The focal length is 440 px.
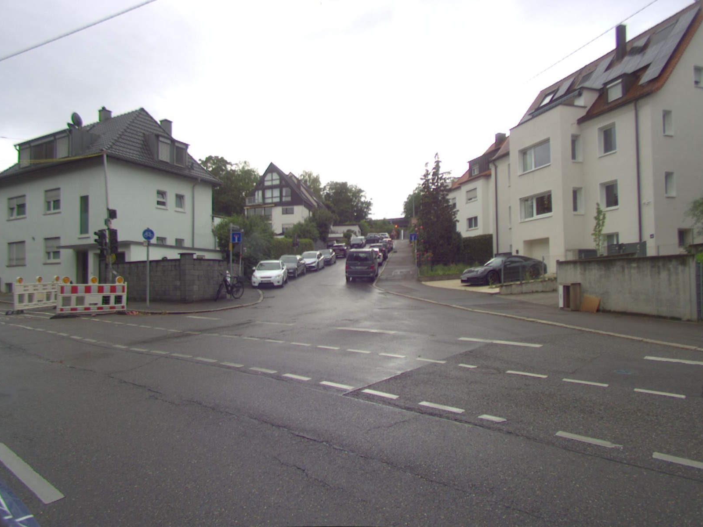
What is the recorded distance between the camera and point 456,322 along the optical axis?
10929mm

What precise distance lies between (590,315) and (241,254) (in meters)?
17.9

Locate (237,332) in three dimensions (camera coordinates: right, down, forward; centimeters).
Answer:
(-268, 157, 1015)

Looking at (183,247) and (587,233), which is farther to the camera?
(183,247)

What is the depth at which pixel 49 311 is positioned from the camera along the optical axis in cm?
1662

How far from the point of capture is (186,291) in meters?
17.0

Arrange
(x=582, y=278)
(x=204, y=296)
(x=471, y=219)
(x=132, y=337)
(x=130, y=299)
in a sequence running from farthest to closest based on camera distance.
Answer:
(x=471, y=219), (x=130, y=299), (x=204, y=296), (x=582, y=278), (x=132, y=337)

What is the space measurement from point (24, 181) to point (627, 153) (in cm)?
3573

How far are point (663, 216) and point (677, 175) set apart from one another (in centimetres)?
226

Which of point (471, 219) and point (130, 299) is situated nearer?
point (130, 299)

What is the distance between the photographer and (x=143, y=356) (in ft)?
84.0

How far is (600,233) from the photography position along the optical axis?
22149mm

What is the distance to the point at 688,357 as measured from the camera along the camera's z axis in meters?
6.56

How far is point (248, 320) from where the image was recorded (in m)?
12.7

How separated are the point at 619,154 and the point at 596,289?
14.0 meters

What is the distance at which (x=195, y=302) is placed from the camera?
17382mm

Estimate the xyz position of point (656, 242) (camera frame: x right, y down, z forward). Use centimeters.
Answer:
(1473, -99, 2175)

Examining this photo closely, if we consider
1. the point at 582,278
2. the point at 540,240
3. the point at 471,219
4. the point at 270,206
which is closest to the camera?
the point at 582,278

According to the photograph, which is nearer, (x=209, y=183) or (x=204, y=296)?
(x=204, y=296)

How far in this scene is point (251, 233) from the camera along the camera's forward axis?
27.9 m

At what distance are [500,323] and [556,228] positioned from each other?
17.6 m

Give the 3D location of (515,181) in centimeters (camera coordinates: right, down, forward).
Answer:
(1069, -524, 2903)

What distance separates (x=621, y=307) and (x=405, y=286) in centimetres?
1330
